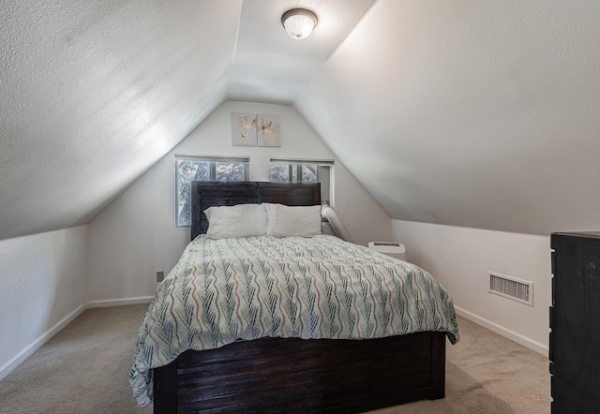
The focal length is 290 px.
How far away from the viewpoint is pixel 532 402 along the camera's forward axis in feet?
5.24

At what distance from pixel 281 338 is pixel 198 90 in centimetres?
200

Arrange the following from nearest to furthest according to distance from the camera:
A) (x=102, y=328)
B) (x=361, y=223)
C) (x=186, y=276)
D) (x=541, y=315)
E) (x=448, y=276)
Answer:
(x=186, y=276) → (x=541, y=315) → (x=102, y=328) → (x=448, y=276) → (x=361, y=223)

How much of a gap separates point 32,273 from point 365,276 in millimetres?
2436

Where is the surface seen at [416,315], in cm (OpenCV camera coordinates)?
(63, 58, 156)

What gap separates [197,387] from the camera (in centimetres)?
135

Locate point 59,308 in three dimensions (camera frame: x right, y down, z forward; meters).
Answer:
(-2.11, 0.89, 2.56)

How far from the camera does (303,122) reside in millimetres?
3754

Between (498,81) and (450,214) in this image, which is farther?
(450,214)

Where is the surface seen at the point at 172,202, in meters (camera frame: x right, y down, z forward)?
(-1.45, -0.05, 3.33)

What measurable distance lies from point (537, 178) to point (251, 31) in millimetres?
2124

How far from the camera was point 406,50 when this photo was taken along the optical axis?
69.7 inches

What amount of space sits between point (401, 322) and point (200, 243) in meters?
1.81

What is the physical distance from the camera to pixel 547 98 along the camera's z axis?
1375 mm

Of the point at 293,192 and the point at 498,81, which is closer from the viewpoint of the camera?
the point at 498,81

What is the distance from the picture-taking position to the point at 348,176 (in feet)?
12.8

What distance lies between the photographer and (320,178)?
398 centimetres

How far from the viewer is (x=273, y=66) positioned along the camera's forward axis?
264cm

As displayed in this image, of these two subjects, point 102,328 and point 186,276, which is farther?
point 102,328

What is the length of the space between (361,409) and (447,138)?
1.79 metres

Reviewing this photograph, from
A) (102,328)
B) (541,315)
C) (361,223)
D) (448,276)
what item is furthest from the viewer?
(361,223)

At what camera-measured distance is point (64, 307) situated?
265 centimetres

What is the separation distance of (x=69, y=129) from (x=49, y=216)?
1.13 meters
